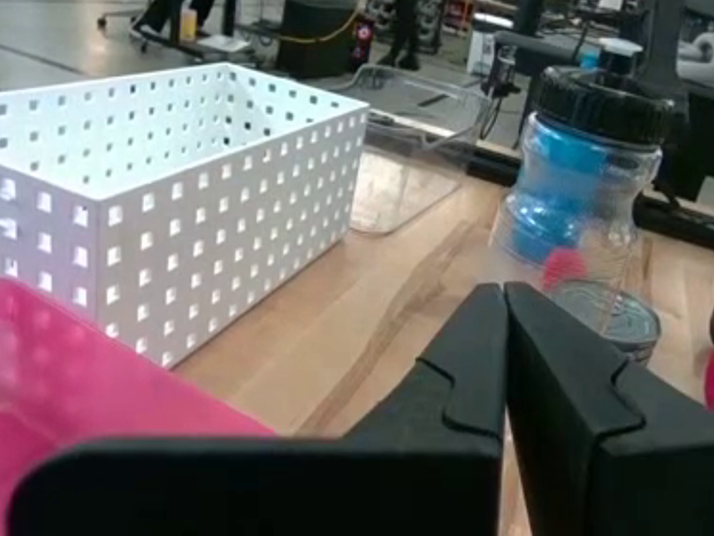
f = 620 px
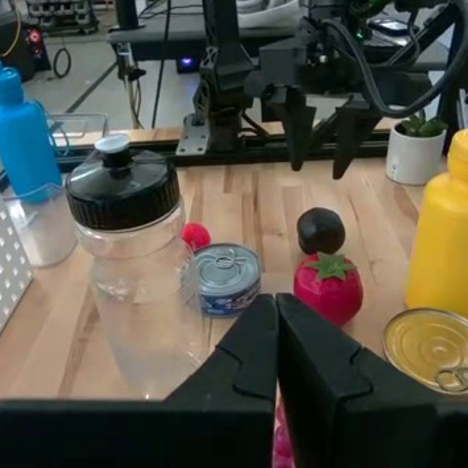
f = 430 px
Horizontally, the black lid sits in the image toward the left.
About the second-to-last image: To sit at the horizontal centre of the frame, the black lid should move left.
